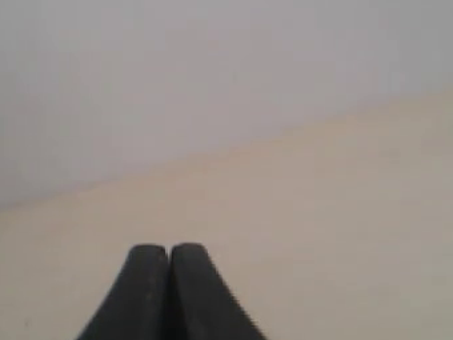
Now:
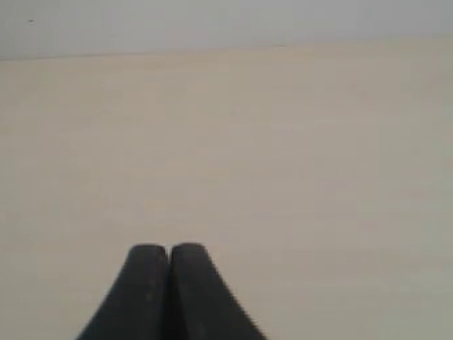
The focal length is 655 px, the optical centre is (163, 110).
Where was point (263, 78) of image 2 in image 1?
[283, 180]
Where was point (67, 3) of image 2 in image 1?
[84, 151]
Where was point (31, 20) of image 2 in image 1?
[54, 175]
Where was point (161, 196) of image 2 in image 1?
hidden
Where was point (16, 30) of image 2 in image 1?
[43, 187]
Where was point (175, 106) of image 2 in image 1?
[204, 228]
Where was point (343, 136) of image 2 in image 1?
[373, 223]
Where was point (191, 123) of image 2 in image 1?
[222, 242]
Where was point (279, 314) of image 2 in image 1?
out of view
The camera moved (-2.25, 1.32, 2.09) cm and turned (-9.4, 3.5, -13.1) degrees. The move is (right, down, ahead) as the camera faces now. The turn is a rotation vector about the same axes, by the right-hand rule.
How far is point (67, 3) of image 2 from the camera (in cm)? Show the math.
Match in image 1: (84, 151)
Lens distortion: small
With the camera's turn undone = (84, 151) rotated by (9.4, -3.5, 13.1) degrees = (48, 20)
Parallax in x = 48 - 67 = -19 px
Pixels from centre = 48 - 163 = -115 px
Depth = (focal length × move right - pixels from centre × move ahead) / parallax = (655 × (-2.25) - (-115) × 2.09) / (-19) = (-1473.75 - (-240.35)) / (-19) = -1233.4 / (-19) = 64.9 cm
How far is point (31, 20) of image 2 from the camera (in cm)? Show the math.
Match in image 1: (54, 175)
Lens distortion: small
With the camera's turn undone = (54, 175) rotated by (9.4, -3.5, 13.1) degrees = (13, 37)
Parallax in x = 13 - 31 = -18 px
Pixels from centre = 13 - 163 = -150 px
Depth = (focal length × move right - pixels from centre × move ahead) / parallax = (655 × (-2.25) - (-150) × 2.09) / (-18) = (-1473.75 - (-313.5)) / (-18) = -1160.25 / (-18) = 64.5 cm
